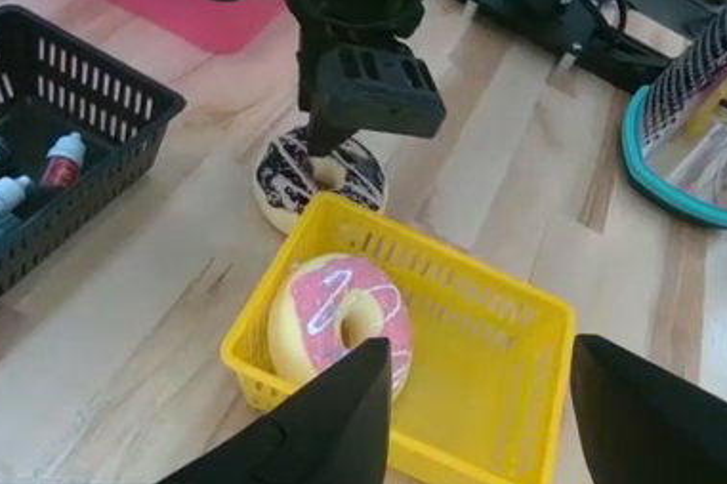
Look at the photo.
1. Hey, is the hand aimed at the chocolate-iced doughnut at [296, 174] to within about 0.04 m? Reply YES or NO.
NO
2. How far across, left or right, is the pale doughnut at [338, 307] from the jaws, in m?
0.06 m to the left, approximately.
3. The yellow basket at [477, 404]: how far above or below the gripper axis, as the wrist camera sees it, in m?
Move 0.14 m down.
4. If the end effector travels 0.1 m straight along where it's pointed, does it stop short of the yellow basket? Reply YES or NO.
YES
5. If the gripper moves 0.1 m in the direction it points, is it still short of the pale doughnut at [338, 307], or not? Reply YES or NO.
YES
